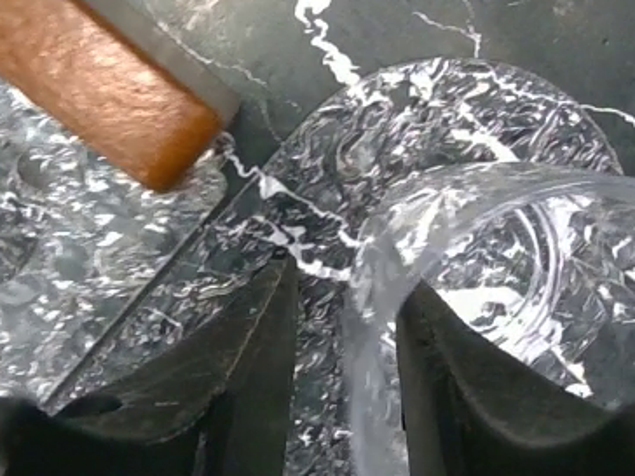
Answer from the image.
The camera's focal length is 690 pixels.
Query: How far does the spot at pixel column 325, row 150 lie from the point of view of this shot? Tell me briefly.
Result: The spot at pixel column 325, row 150 appears at a camera distance of 19.9 centimeters.
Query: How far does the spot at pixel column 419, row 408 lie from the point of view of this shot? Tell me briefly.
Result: The spot at pixel column 419, row 408 appears at a camera distance of 9.4 centimeters.
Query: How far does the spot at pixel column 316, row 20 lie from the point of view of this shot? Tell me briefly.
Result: The spot at pixel column 316, row 20 appears at a camera distance of 19.0 centimeters.
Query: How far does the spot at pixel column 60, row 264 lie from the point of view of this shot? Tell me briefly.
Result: The spot at pixel column 60, row 264 appears at a camera distance of 13.6 centimeters.
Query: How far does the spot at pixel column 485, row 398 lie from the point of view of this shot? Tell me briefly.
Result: The spot at pixel column 485, row 398 appears at a camera distance of 7.7 centimeters.
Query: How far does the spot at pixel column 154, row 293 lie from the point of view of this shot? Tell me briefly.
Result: The spot at pixel column 154, row 293 appears at a camera distance of 20.7 centimeters.
